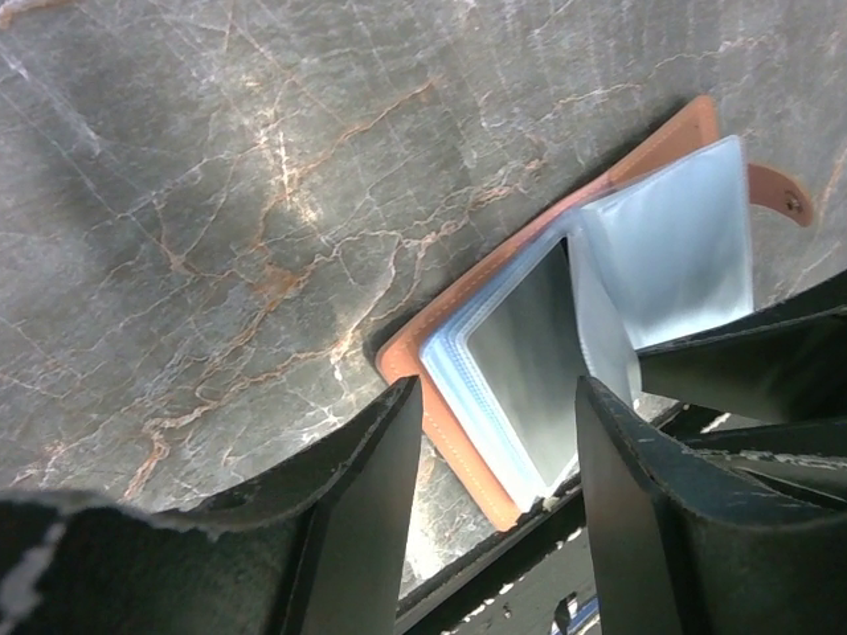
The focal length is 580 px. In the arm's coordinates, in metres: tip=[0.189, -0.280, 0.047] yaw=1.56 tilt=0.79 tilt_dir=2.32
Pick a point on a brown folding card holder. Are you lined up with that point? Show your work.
Brown folding card holder: pixel (688, 131)
Going straight down, the gripper lands at: (436, 350)
Offset right in the image ≈ 0.117 m
Offset up in the image ≈ 0.059 m
Image right, in the arm's axes = (cos(yaw), sin(yaw)) = (cos(1.56), sin(1.56)) = (0.011, 1.000)
Image up, in the arm's axes = (-sin(yaw), cos(yaw)) = (-1.000, 0.011)
Move = offset right · image right + offset up · image up = 0.117 · (0.011, 1.000) + 0.059 · (-1.000, 0.011) = (-0.058, 0.118) m
New position = tip + move = (0.189, -0.280) + (-0.058, 0.118) = (0.131, -0.162) m
Length of the move = √((-0.058)² + 0.118²) = 0.131 m
Lined up (within 0.02 m)? 0.131 ≥ 0.02, so no
